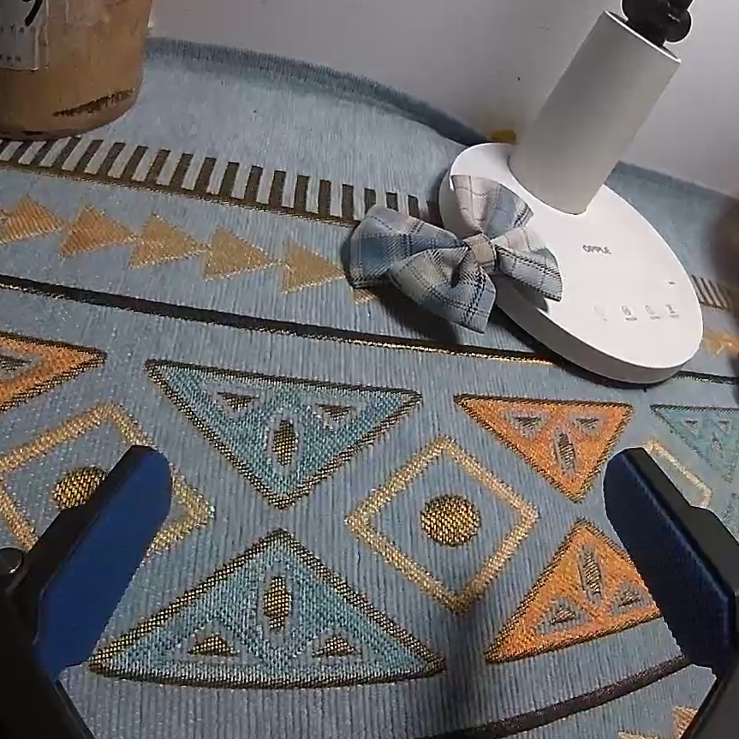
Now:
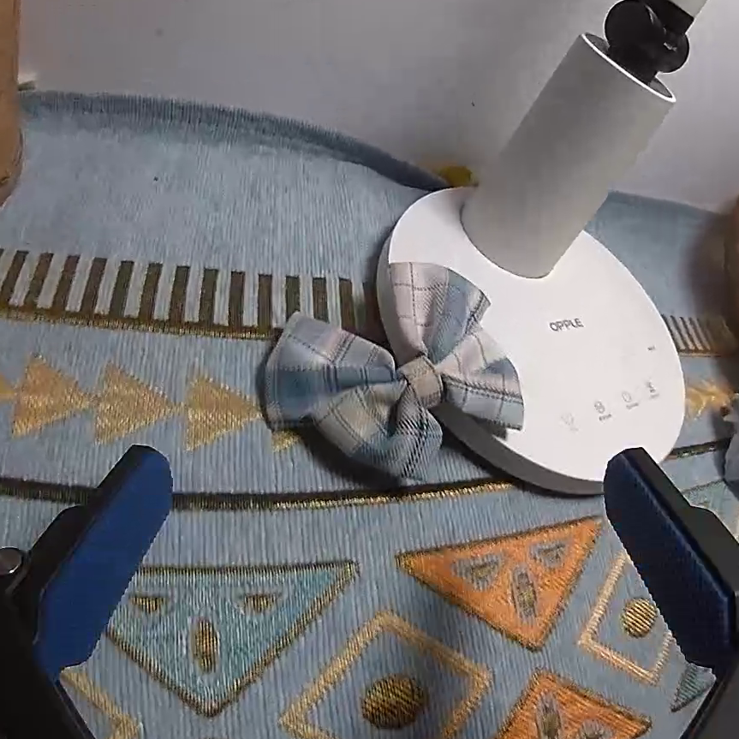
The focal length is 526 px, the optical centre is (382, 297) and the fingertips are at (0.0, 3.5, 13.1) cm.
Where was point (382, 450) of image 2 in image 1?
[447, 296]
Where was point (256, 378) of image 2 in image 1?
[341, 251]
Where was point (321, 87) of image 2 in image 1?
[391, 54]
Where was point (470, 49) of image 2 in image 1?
[512, 31]
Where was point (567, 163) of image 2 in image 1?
[593, 116]
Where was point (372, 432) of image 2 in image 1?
[439, 283]
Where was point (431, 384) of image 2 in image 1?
[487, 252]
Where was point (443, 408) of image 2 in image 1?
[496, 277]
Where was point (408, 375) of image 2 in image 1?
[469, 243]
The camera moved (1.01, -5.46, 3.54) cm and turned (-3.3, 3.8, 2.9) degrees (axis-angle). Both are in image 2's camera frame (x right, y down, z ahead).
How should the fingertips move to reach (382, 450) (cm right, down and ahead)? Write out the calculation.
In image 1: (447, 296)
Lens distortion: small
Without the rotation = (447, 296) rotated by (3.3, -3.8, -2.9) degrees = (411, 263)
Parallax in y = 263 - 450 = -187 px
Pixels from centre = 263 - 297 = -34 px
Depth = (focal length · move down - pixels from centre · move ahead) / parallax = (526 · (-5.46) - (-34) · 3.54) / (-187) = (-2871.96 - (-120.36)) / (-187) = -2751.6 / (-187) = 14.7 cm
Right of the camera = (x - centre x) · depth / focal length = (382 - 382) · 14.7 / 526 = 0.0 cm
Down from the camera = (y - centre y) · depth / focal length = (450 - 297) · 14.7 / 526 = 4.3 cm
Offset = (right, down, depth) - fingertips = (0.0, 4.3, 14.7) - (0.0, 3.5, 13.1) = (0.0, 0.8, 1.6) cm
Between the fingers? maybe
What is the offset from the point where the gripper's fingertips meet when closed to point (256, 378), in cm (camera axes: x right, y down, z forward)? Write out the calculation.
In image 1: (341, 251)
Lens distortion: small
Without the rotation = (341, 251) rotated by (3.3, -3.8, -2.9) degrees = (302, 223)
Parallax in y = 223 - 378 = -155 px
Pixels from centre = 223 - 297 = -74 px
Depth = (focal length · move down - pixels from centre · move ahead) / parallax = (526 · (-5.46) - (-74) · 3.54) / (-155) = (-2871.96 - (-261.96)) / (-155) = -2610 / (-155) = 16.8 cm
Right of the camera = (x - centre x) · depth / focal length = (256 - 382) · 16.8 / 526 = -4.0 cm
Down from the camera = (y - centre y) · depth / focal length = (378 - 297) · 16.8 / 526 = 2.6 cm
Offset = (right, down, depth) - fingertips = (-4.0, 2.6, 16.8) - (0.0, 3.5, 13.1) = (-4.0, -0.9, 3.7) cm
Between the fingers? no
